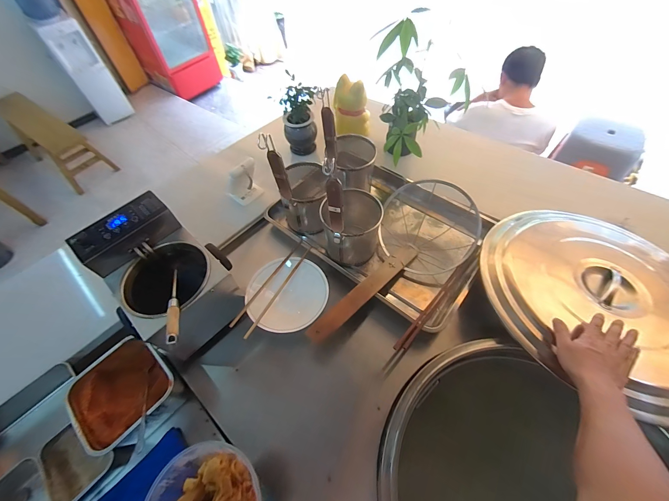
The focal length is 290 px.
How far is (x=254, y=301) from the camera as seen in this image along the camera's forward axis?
66.5 cm

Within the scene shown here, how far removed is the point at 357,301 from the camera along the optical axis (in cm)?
65.1

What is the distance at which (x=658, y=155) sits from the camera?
1.538 metres

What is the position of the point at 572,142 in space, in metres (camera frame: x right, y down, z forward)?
(1.108, -0.501, 1.350)

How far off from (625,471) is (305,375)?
0.553 m

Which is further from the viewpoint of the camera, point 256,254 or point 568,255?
point 256,254

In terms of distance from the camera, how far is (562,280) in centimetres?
62.6

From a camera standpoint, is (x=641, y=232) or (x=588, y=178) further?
(x=588, y=178)

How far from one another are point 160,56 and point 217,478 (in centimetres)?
247.3

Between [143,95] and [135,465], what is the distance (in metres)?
2.446

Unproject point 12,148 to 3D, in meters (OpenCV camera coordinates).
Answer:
(-1.629, -0.517, 1.468)

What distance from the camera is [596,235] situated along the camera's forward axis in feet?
2.370

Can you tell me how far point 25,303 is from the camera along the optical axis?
35.16 inches

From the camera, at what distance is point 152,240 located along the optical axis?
630 millimetres

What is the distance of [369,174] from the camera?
870 millimetres

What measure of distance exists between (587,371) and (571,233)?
44.8 centimetres

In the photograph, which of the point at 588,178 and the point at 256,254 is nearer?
the point at 256,254

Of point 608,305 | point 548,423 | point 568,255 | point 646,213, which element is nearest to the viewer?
point 548,423

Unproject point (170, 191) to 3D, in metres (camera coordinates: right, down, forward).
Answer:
(-0.495, -0.177, 0.875)

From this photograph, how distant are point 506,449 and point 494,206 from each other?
122.2cm

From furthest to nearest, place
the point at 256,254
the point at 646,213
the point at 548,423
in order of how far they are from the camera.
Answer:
the point at 646,213 > the point at 256,254 > the point at 548,423

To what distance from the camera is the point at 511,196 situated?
1.469 metres

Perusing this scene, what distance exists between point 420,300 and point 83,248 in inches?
28.03
